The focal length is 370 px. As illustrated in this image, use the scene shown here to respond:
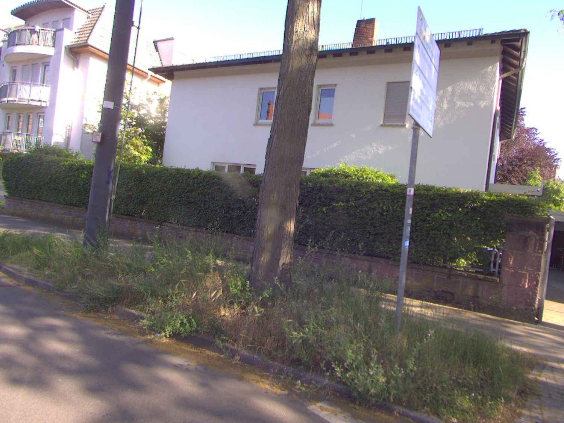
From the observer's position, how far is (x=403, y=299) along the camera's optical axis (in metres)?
6.91

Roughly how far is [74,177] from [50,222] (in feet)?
6.67

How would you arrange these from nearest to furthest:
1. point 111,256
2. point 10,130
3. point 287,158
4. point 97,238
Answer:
point 287,158 → point 111,256 → point 97,238 → point 10,130

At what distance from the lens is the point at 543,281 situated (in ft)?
20.4

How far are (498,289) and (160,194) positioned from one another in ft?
28.3

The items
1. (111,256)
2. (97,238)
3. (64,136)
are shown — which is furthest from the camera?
(64,136)

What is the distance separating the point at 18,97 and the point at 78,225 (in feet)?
46.3

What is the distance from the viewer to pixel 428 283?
22.6 ft

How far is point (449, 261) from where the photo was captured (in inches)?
267

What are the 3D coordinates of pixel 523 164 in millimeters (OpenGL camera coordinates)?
(26647, 5059, -39003)

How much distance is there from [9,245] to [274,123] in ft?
20.6

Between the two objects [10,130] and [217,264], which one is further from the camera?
[10,130]

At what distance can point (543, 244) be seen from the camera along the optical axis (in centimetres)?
592

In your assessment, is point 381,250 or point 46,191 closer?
point 381,250

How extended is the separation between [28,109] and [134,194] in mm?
16664

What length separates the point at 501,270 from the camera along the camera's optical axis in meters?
6.38

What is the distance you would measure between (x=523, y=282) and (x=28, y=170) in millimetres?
15721

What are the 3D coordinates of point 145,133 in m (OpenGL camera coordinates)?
(-6.34, 3.51, -18.14)

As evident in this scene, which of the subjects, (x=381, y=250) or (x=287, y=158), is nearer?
(x=287, y=158)

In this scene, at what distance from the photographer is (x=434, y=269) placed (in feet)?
22.4

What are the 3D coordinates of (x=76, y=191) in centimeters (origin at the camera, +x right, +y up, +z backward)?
(-670, 61, -1283)

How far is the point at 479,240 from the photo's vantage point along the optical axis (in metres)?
6.82

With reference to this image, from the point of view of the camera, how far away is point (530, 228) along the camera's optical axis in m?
6.05
